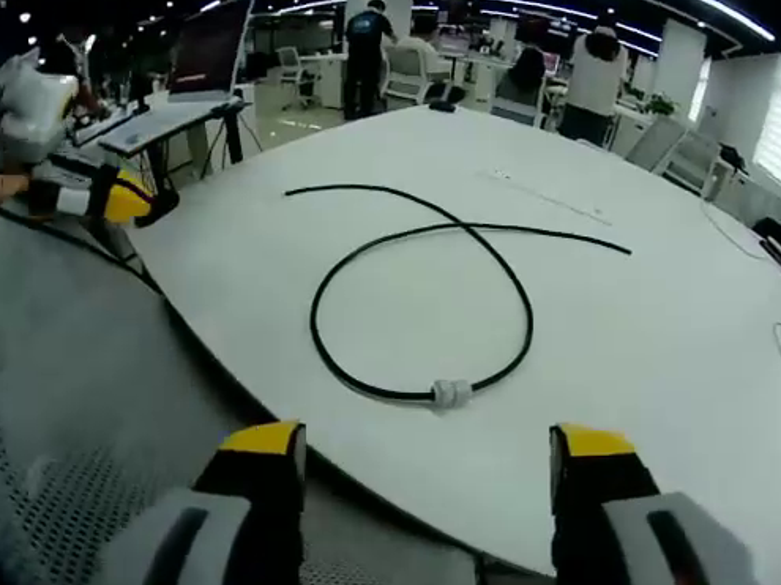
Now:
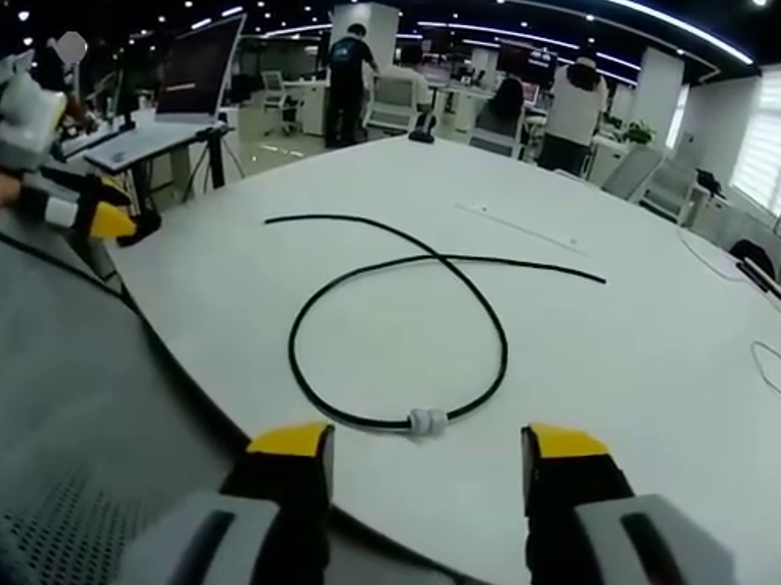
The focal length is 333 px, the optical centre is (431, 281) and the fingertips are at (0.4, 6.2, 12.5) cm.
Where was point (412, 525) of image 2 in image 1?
[435, 502]
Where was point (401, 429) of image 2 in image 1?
[425, 401]
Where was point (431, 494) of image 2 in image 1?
[454, 468]
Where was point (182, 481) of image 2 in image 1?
[198, 455]
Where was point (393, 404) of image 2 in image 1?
[417, 375]
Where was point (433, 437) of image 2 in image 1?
[457, 409]
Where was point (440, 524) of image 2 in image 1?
[463, 500]
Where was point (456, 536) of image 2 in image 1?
[479, 514]
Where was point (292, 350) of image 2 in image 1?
[314, 321]
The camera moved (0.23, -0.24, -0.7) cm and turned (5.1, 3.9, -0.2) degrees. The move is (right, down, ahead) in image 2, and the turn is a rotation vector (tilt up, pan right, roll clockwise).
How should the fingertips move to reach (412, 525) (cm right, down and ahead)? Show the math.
In image 1: (435, 502)
Lens distortion: too large to triangulate
Depth ≈ 19.6 cm
Right of the camera ≈ -1.4 cm
Down from the camera ≈ 18.0 cm
From the fingertips = (right, down, depth) − fingertips = (-1.4, 18.0, 19.6) − (0.4, 6.2, 12.5) = (-1.8, 11.8, 7.1) cm
Between the fingers? no
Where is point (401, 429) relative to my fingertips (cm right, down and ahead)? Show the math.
In image 1: (425, 401)
Lens distortion: small
With the camera's turn undone = (425, 401) rotated by (-5.1, -3.9, 0.2) degrees = (401, 436)
Disparity in y = 436 − 429 = 7 px, too small to triangulate
Depth ≈ 26.4 cm
Right of the camera ≈ -2.6 cm
Down from the camera ≈ 12.7 cm
From the fingertips = (right, down, depth) − fingertips = (-2.6, 12.7, 26.4) − (0.4, 6.2, 12.5) = (-3.0, 6.5, 13.9) cm
Between the fingers? no
